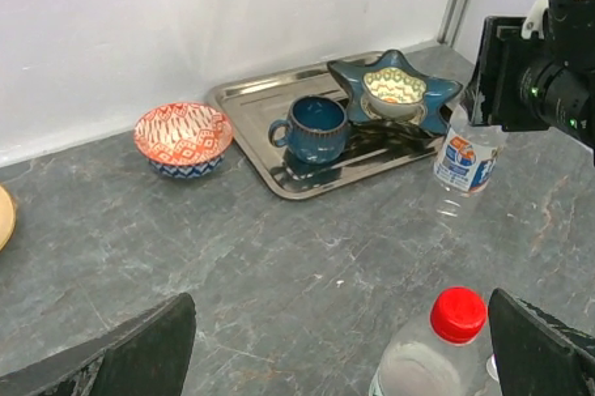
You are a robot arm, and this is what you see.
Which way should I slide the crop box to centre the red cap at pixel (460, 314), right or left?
right
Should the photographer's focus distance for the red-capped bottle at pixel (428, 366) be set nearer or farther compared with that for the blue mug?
nearer
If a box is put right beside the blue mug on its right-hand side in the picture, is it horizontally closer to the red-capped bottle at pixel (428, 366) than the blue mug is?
yes
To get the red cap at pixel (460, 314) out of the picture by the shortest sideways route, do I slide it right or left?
right
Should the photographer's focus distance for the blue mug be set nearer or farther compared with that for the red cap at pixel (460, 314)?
farther
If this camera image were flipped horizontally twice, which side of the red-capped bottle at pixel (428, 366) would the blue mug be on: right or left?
left
